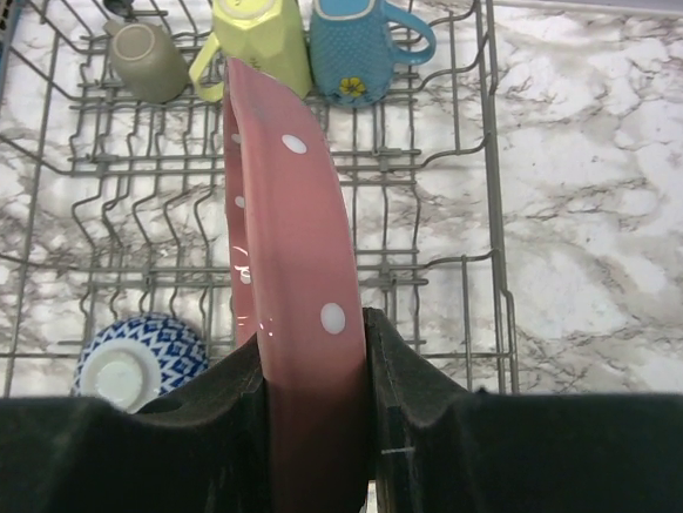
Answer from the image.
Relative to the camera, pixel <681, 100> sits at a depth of 0.460 m.
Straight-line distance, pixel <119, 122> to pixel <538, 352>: 0.485 m.
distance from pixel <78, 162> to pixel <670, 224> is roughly 0.605 m
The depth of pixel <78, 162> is 0.486 m.
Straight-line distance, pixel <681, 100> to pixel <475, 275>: 0.284 m.
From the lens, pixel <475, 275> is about 0.440 m away.
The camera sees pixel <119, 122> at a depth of 0.492 m.
